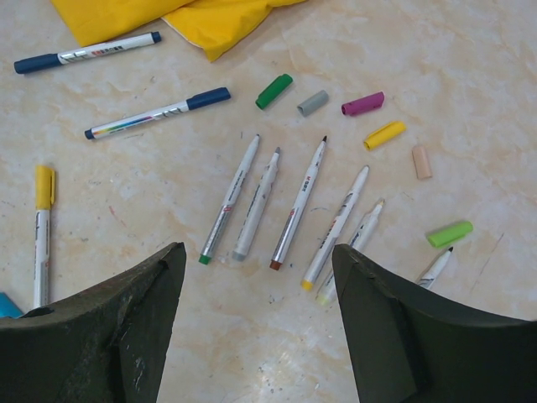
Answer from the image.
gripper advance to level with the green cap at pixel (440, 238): 8.8 centimetres
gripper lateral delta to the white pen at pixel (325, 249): right: 5.5 centimetres
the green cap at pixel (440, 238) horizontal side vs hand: right
